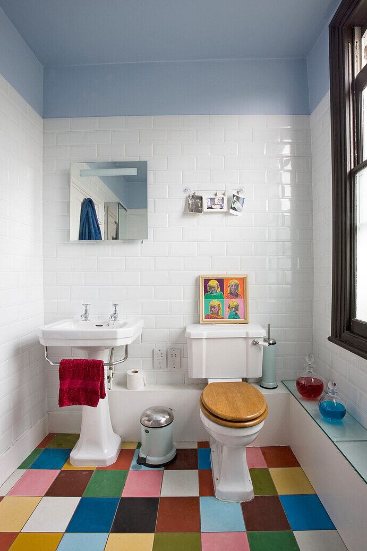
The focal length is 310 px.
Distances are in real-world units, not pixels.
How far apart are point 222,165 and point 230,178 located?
4.4 inches

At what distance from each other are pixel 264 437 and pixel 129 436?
0.93 metres

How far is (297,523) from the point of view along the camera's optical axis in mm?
1471

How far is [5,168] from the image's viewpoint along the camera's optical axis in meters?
1.89

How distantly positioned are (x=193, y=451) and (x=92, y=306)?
47.9 inches

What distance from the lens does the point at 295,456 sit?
2017 millimetres

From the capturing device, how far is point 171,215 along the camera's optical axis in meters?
2.30

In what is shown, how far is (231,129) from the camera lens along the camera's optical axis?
2.28 metres

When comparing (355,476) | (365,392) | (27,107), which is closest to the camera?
(355,476)

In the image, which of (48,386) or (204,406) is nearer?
(204,406)

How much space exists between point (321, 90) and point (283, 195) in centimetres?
71

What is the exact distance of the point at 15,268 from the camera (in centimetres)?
198

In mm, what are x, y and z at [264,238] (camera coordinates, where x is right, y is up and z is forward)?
(591, 269, 2287)

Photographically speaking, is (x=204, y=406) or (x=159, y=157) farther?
(x=159, y=157)

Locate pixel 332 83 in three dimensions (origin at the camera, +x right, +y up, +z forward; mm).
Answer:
(868, 1121, 1818)

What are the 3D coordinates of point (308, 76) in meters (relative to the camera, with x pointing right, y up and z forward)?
(0.91, 1.44, 2.26)

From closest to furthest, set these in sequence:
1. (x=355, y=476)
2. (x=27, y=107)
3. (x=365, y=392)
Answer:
(x=355, y=476) → (x=365, y=392) → (x=27, y=107)

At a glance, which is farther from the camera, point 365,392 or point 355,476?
point 365,392

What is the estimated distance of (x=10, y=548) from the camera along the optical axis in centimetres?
137

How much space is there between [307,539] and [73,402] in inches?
54.3

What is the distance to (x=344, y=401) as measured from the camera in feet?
5.87

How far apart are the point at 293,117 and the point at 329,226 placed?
877 millimetres

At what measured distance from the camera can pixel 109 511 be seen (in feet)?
5.13
